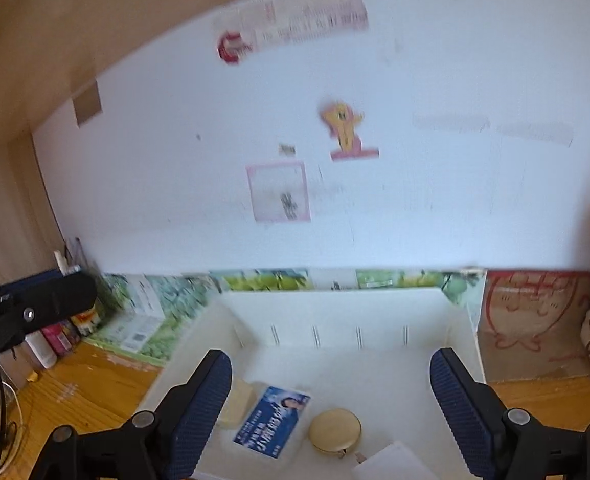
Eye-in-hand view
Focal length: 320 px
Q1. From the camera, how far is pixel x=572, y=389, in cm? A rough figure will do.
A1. 22cm

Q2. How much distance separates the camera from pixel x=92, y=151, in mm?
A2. 434mm

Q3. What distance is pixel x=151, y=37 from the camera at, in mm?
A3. 318mm

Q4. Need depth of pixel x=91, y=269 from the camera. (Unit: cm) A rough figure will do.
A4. 58cm

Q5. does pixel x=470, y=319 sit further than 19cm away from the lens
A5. yes

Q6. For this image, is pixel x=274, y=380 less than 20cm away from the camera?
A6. no

